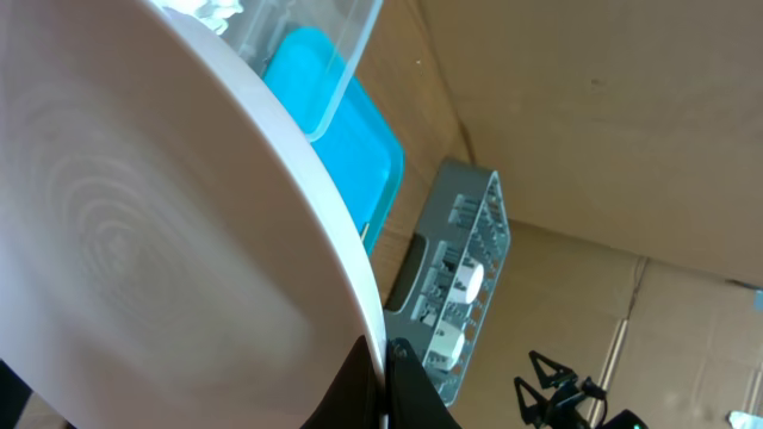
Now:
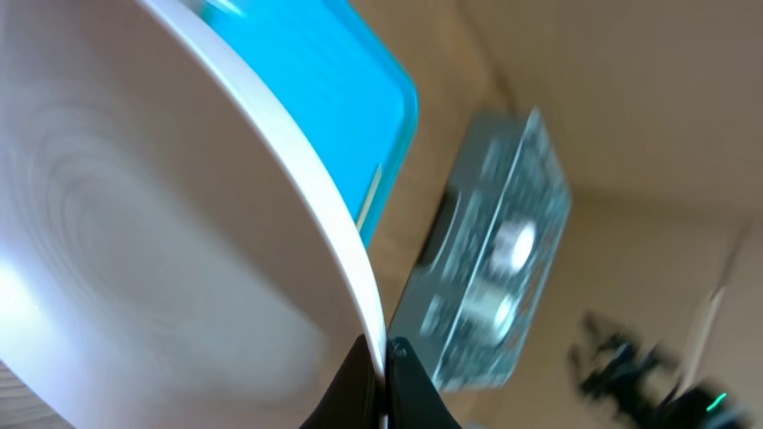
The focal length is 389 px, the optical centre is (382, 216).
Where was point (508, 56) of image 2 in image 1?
[475, 117]
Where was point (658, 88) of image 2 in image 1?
[599, 161]
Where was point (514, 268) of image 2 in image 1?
[466, 306]
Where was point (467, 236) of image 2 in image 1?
[433, 283]
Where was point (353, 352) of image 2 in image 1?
on the gripper
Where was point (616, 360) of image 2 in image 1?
[557, 396]
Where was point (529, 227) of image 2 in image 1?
[480, 268]
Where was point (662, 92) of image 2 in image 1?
[601, 164]
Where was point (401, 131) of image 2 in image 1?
[385, 190]
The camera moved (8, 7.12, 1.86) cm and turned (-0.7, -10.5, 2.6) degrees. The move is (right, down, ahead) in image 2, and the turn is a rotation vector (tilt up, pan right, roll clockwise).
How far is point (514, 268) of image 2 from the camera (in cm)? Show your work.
In image 1: (466, 306)
Lens distortion: small
With the camera's turn undone = (466, 306) rotated by (0.7, 10.5, -2.6) degrees = (548, 300)
Parallax in x = 548 - 514 = 34 px
Pixels from centre = 548 - 382 = 166 px
Depth = (focal length * move right - pixels from centre * move ahead) / parallax = (389 * 8 - 166 * 1.86) / 34 = (3112 - 308.76) / 34 = 2803.24 / 34 = 82.4 cm
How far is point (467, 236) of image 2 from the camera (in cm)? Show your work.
In image 1: (433, 283)
Lens distortion: small
With the camera's turn undone = (433, 283) rotated by (0.7, 10.5, -2.6) degrees = (511, 277)
Parallax in x = 511 - 467 = 44 px
Pixels from centre = 511 - 382 = 129 px
Depth = (focal length * move right - pixels from centre * move ahead) / parallax = (389 * 8 - 129 * 1.86) / 44 = (3112 - 239.94) / 44 = 2872.06 / 44 = 65.3 cm
